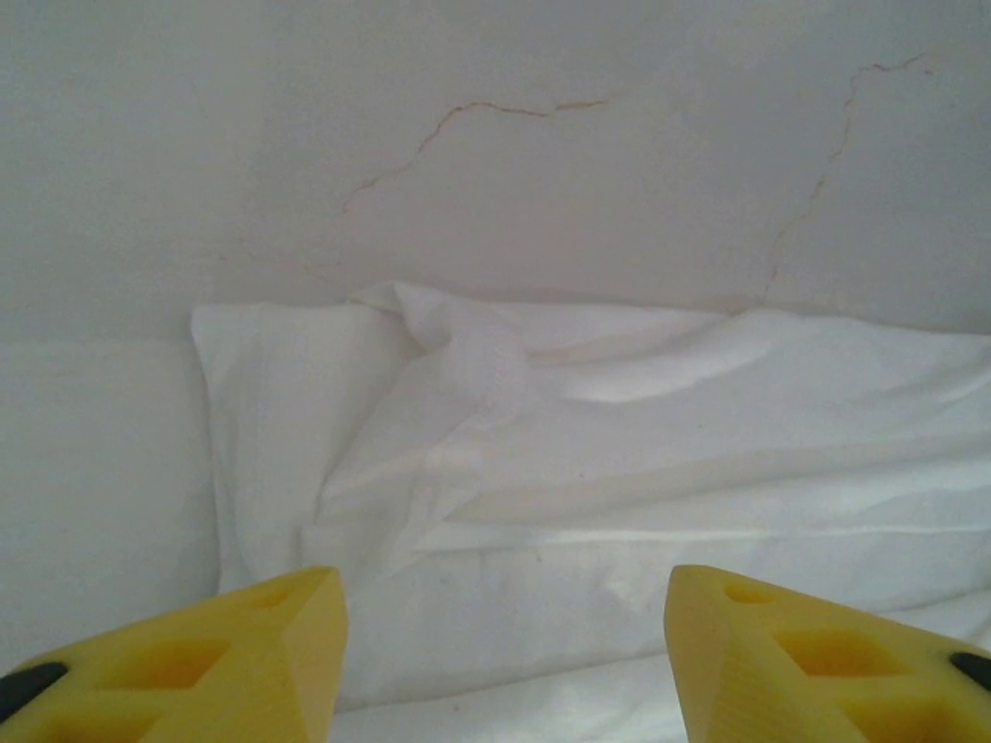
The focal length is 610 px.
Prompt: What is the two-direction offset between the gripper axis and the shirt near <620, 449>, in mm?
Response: 43 to the right / 51 down

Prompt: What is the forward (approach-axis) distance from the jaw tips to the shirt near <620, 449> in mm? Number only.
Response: 121

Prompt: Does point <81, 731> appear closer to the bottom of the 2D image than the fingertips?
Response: yes

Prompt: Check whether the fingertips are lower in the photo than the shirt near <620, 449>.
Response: yes

